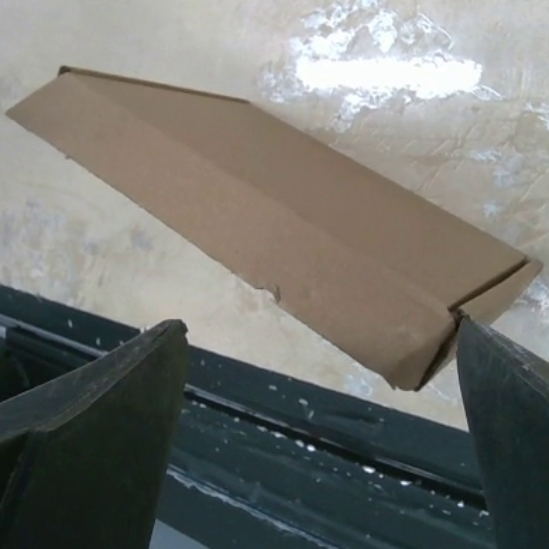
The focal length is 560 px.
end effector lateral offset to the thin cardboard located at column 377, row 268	1.8 centimetres right.
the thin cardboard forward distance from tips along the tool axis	3.0 centimetres.
